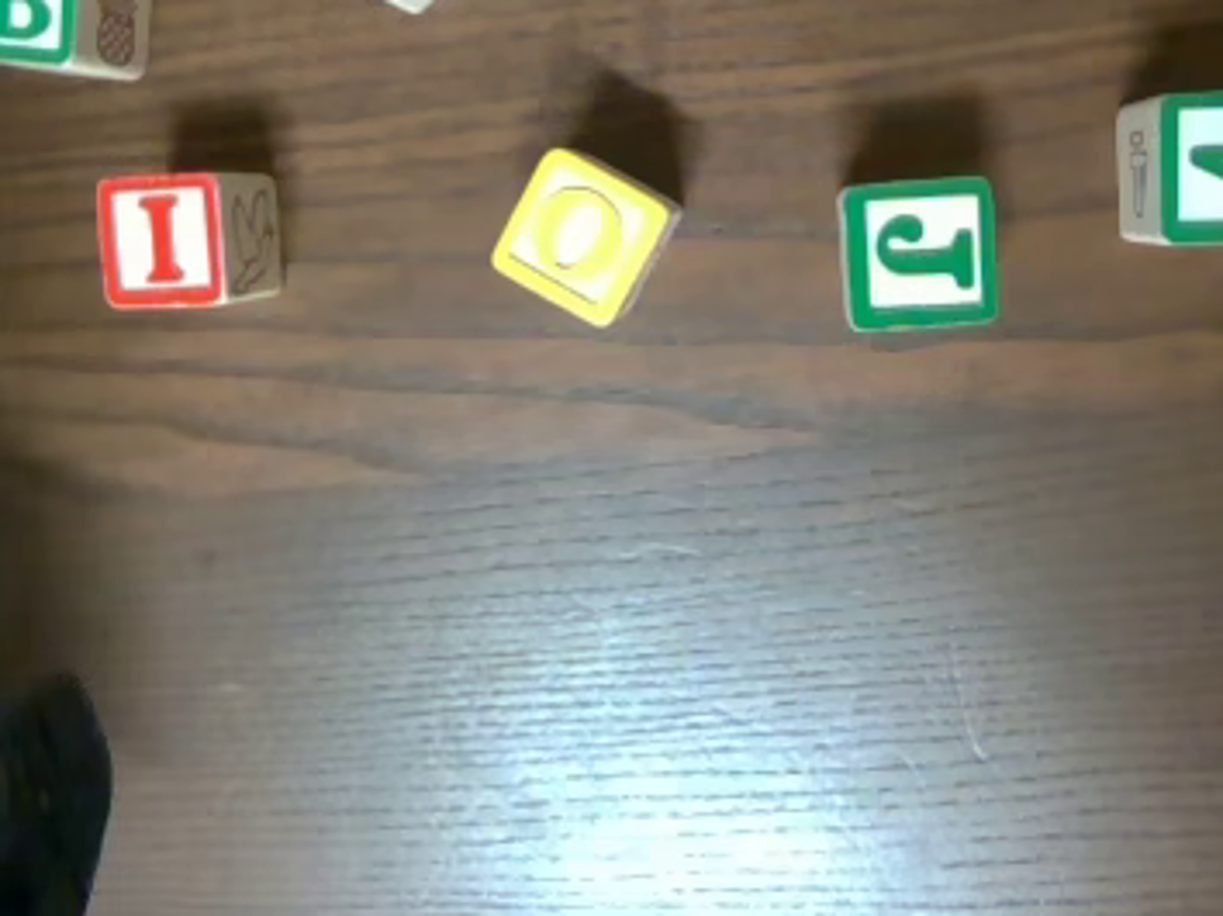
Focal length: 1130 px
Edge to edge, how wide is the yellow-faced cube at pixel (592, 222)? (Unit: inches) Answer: 1.2 in
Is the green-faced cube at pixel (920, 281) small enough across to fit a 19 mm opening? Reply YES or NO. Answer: NO
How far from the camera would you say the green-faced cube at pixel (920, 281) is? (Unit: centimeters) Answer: 22.9 cm
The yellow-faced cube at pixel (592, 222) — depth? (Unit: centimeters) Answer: 23.7 cm
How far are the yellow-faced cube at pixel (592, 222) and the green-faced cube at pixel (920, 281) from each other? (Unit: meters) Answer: 0.069 m
